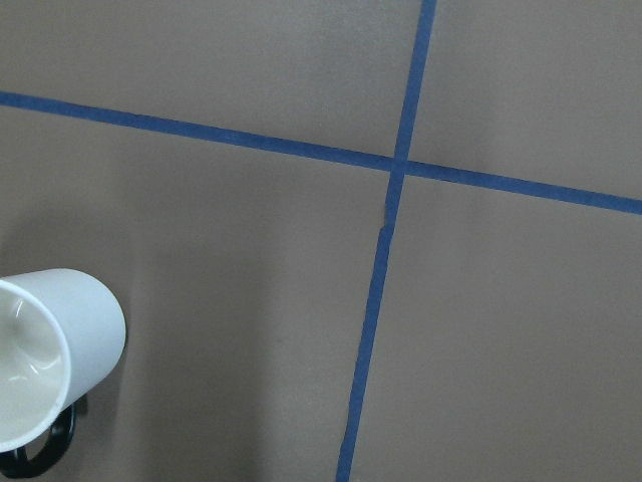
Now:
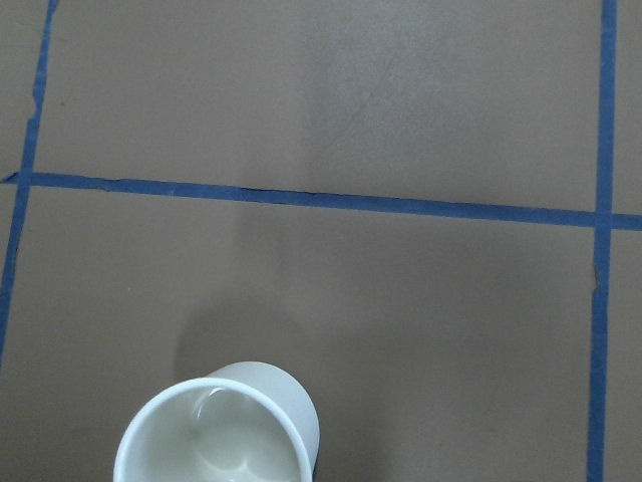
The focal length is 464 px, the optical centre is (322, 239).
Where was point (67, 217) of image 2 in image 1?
out of view
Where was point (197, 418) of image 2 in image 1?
[16, 315]
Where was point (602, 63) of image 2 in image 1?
[421, 14]
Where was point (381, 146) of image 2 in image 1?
[205, 74]
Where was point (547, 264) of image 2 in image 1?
[344, 201]
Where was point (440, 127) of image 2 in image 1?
[263, 61]
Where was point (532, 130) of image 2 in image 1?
[347, 73]
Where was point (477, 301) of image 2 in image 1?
[279, 230]
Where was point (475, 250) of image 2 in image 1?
[283, 183]
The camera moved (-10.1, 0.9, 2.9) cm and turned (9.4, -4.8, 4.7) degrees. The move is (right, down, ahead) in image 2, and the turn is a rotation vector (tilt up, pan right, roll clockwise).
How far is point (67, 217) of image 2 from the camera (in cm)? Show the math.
In image 1: out of view, so can't triangulate
Depth ~ 33.1 cm
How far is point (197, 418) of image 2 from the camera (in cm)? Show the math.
In image 1: (16, 315)
Lens distortion: small
With the camera's turn undone = (16, 315) rotated by (-9.4, 4.8, -4.7) degrees = (67, 414)
Parallax in x = 67 - 197 = -130 px
Pixels from centre = 67 - 322 = -255 px
Depth = (focal length * move right - pixels from centre * move ahead) / parallax = (464 * (-10.1) - (-255) * 2.9) / (-130) = (-4686.4 - (-739.5)) / (-130) = -3946.9 / (-130) = 30.4 cm
